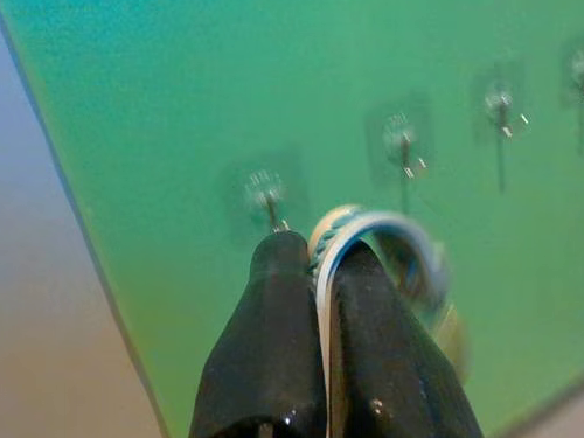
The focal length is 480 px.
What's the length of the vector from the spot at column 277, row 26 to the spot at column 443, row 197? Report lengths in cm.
14.8 cm

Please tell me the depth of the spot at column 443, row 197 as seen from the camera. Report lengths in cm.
29.6 cm

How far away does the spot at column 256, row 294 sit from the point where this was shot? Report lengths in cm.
7.3 cm

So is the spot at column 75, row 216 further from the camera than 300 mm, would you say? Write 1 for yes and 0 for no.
0

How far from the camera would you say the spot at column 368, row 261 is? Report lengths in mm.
80 mm

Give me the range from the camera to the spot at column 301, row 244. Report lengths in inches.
3.5 in

